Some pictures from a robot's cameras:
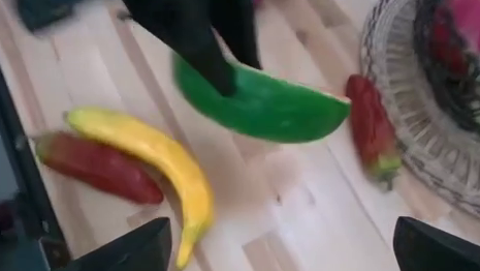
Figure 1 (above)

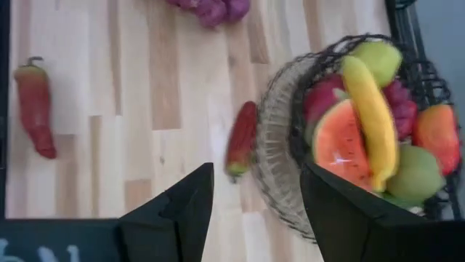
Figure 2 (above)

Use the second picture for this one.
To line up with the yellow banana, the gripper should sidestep right.
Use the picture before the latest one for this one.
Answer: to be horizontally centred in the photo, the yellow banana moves right.
